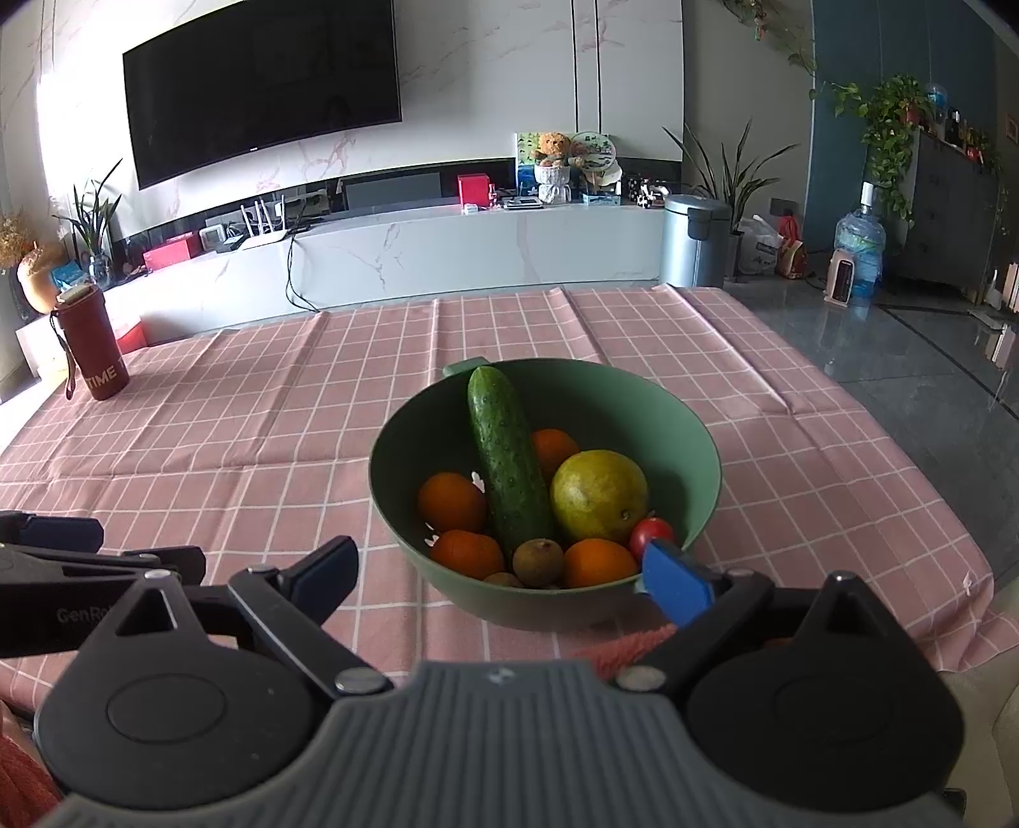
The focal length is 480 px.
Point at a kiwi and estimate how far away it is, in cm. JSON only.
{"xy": [539, 562], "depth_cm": 24.4}
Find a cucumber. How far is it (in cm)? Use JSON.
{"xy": [507, 462], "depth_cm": 29.2}
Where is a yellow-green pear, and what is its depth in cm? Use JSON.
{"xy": [599, 497], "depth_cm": 26.5}
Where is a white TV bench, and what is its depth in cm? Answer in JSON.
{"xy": [478, 246], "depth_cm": 173.6}
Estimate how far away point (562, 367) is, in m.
0.344
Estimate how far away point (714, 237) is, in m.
1.442
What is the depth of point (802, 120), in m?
1.665
